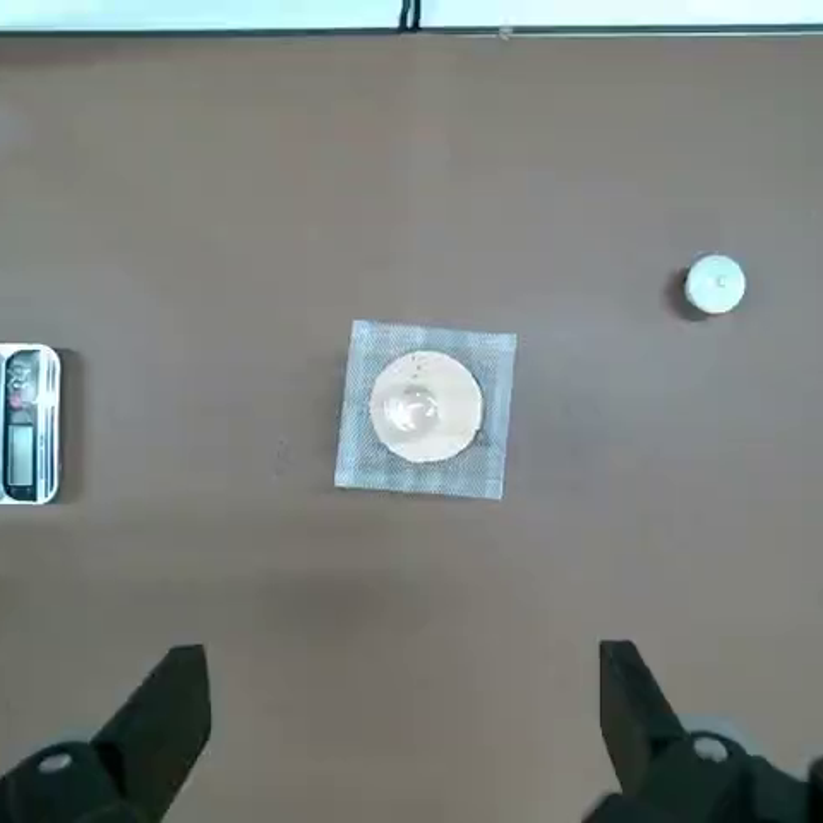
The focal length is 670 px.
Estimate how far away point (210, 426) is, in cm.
62.8
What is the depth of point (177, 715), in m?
0.123
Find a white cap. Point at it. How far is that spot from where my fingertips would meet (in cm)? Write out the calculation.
Where the fingertips would meet: at (409, 646), depth ≈ 15.6 cm
White cap: at (715, 278), depth ≈ 58.8 cm
Ahead = object depth - fingertip depth = 58.8 - 15.6 = 43.2 cm
Right of the fingertips ≈ 24.8 cm
Down from the fingertips ≈ -17.5 cm
Total distance = √(ahead² + right² + down²) = √(43.2² + 24.8² + (-17.5)²) = 52.8 cm
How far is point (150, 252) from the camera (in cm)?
63.1
